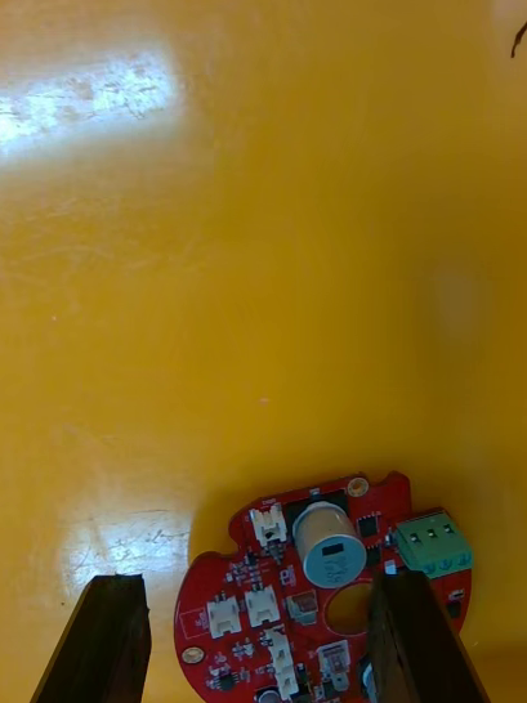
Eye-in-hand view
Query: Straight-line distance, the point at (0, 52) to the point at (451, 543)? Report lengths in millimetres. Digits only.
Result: 163
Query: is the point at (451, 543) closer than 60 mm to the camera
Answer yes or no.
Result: no
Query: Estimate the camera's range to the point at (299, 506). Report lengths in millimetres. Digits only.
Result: 135
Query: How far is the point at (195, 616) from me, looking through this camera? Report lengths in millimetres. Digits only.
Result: 141
